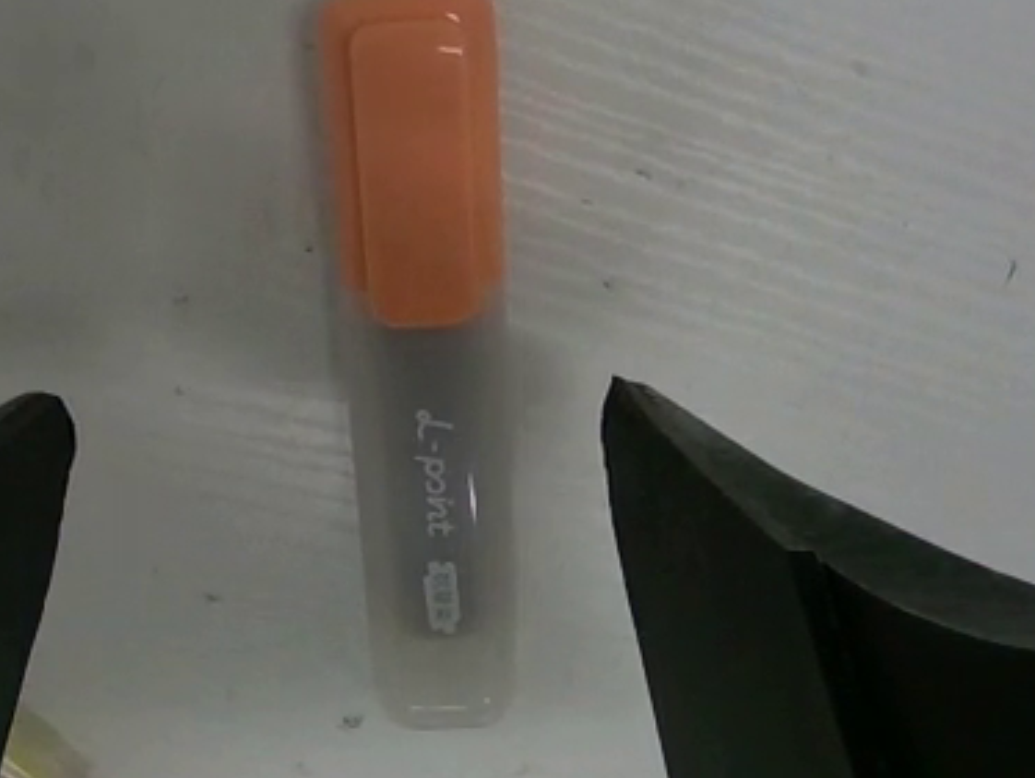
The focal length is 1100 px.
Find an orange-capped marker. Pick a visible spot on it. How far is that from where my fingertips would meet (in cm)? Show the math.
Where the fingertips would meet: pixel (335, 413), depth ≈ 14.9 cm
Orange-capped marker: pixel (408, 42), depth ≈ 13.9 cm
Ahead = object depth - fingertip depth = 13.9 - 14.9 = -1.0 cm
Right of the fingertips ≈ 1.0 cm
Down from the fingertips ≈ -4.8 cm
Distance = sqrt(ahead^2 + right^2 + down^2) = sqrt((-1.0)^2 + 1.0^2 + (-4.8)^2) = 5.0 cm
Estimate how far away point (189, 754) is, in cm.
19.3
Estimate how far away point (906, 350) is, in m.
0.167
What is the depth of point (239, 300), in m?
0.165
